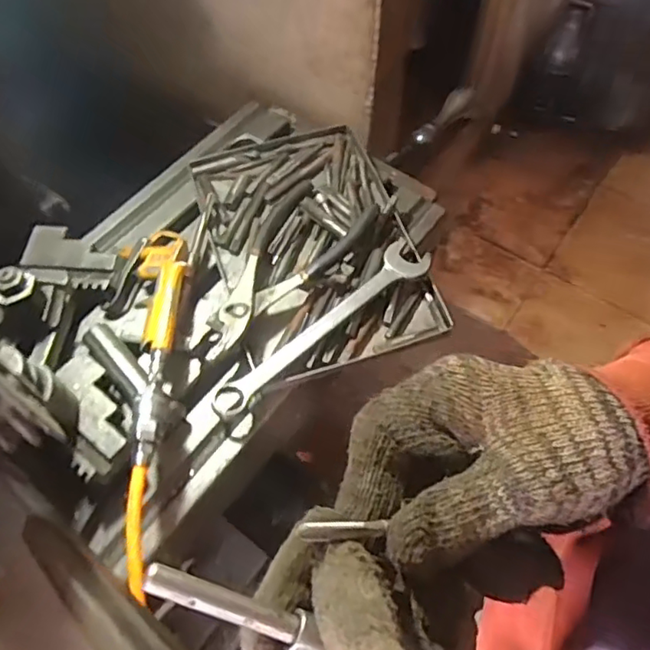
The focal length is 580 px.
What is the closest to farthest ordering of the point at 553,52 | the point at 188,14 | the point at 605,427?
the point at 605,427, the point at 188,14, the point at 553,52

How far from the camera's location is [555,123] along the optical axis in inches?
70.10

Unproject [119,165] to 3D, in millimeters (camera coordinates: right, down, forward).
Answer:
(-443, -344, 1251)

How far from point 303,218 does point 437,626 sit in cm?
36.3

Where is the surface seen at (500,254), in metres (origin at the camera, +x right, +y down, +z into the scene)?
(0.479, -0.194, 1.580)

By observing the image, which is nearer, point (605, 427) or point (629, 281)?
point (605, 427)

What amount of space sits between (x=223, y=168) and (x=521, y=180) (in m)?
1.376

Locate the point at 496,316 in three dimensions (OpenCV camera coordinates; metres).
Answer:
(0.445, -0.021, 1.504)

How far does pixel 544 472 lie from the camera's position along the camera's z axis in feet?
0.774

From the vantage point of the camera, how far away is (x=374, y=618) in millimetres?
215

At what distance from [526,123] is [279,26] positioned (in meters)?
1.053

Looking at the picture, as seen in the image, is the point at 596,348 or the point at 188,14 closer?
the point at 188,14

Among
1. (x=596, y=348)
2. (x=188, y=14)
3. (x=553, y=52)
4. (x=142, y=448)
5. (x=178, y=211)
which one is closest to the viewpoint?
(x=142, y=448)

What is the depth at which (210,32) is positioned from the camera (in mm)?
1019

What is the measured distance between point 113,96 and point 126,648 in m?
1.110

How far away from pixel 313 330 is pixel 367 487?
0.212m

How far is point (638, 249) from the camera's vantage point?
1.604 m

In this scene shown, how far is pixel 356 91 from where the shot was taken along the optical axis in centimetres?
99.8

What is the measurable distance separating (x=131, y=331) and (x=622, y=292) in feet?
4.618

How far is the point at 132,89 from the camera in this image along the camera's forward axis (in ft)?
3.695

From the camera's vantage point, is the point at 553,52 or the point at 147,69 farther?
the point at 553,52

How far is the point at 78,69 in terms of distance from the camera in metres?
1.093

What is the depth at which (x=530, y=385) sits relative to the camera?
26.1cm
